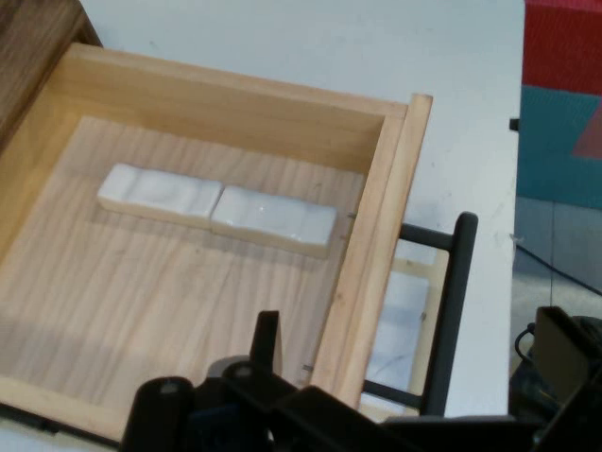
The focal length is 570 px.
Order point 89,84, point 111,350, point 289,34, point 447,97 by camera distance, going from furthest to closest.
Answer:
point 289,34
point 447,97
point 89,84
point 111,350

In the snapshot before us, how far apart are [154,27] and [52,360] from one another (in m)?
0.396

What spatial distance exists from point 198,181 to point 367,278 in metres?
0.207

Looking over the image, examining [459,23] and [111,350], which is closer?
[111,350]

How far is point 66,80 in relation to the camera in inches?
20.39

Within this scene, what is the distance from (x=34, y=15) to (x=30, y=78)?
69 mm

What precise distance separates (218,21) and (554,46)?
1.788 ft

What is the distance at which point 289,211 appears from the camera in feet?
1.621

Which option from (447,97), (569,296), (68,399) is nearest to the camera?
(68,399)

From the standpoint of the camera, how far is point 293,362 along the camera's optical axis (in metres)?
0.457

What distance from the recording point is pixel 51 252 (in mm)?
512

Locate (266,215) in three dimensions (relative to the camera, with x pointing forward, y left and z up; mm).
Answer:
(493, 30, 9)

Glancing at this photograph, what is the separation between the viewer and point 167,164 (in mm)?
547

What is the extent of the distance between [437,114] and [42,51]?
370mm

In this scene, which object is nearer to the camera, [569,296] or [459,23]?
[459,23]

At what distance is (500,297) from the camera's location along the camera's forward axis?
48.8 centimetres

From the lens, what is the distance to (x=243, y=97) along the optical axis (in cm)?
47.3

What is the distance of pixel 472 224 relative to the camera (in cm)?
45.0

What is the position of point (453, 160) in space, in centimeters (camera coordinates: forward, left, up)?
(55.8, -14.8, 6.4)

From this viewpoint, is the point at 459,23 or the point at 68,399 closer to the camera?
the point at 68,399

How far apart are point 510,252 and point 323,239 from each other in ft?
0.551

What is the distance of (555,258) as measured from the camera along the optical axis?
1139 mm

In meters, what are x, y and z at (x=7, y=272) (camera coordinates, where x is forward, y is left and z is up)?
(0.507, 0.258, -0.041)
